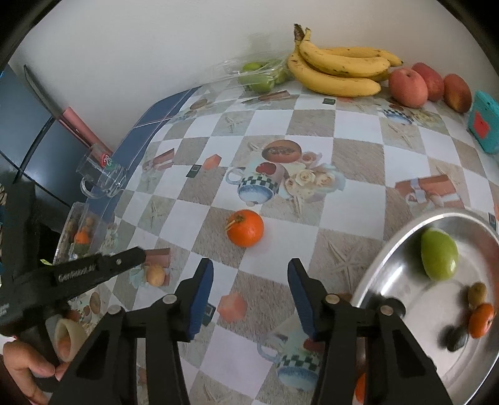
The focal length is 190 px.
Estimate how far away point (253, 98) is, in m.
0.325
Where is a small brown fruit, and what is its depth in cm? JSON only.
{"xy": [155, 274], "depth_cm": 21.1}
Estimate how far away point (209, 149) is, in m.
0.293
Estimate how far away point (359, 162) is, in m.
0.190
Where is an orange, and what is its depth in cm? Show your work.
Position in the image: (245, 228)
Endpoints: (225, 228), (264, 228)
Size in pixels = 264 - 225 = 39 px
Actual size: about 3.6 cm
Depth = focal length * actual size / size in pixels = 190 * 3.6 / 39 = 17.5 cm
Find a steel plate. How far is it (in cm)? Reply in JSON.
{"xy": [389, 249], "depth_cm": 11.6}
